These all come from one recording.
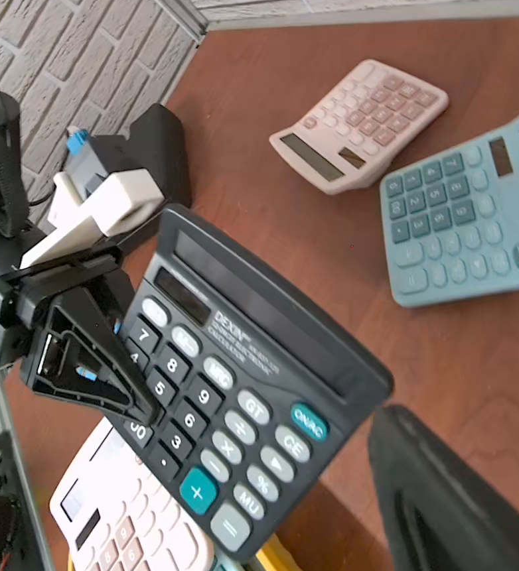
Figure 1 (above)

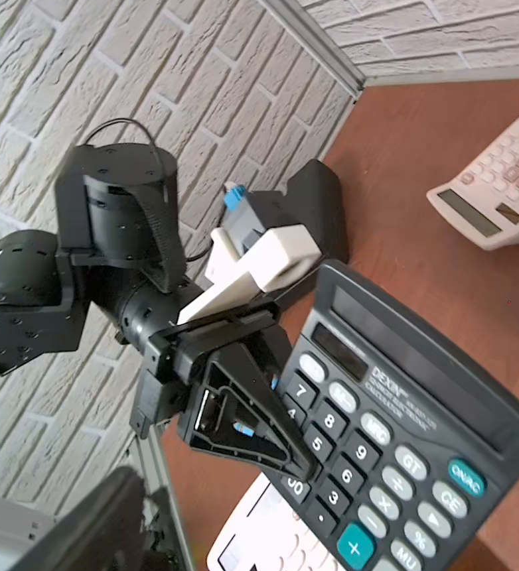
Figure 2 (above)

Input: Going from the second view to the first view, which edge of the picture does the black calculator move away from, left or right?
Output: Right.
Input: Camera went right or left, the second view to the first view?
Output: Right.
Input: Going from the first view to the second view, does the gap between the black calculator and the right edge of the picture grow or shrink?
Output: Shrink.
